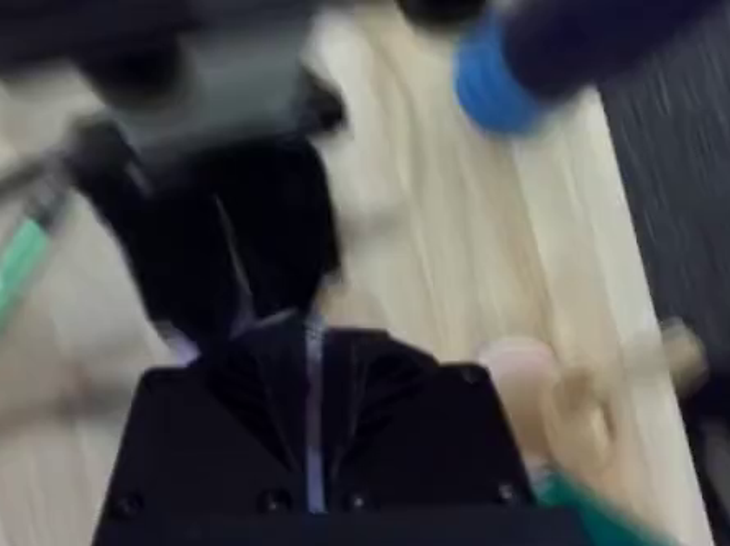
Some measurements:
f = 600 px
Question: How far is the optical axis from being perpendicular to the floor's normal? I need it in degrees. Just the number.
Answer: 68

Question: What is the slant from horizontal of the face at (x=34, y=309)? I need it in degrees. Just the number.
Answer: 0

